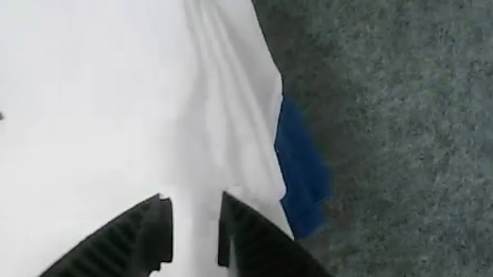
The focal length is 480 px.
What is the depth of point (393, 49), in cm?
20.9
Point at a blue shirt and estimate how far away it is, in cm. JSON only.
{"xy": [299, 168], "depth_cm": 19.8}
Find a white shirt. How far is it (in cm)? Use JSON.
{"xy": [41, 111], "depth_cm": 16.9}
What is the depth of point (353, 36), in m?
0.207
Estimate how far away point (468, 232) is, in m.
0.220
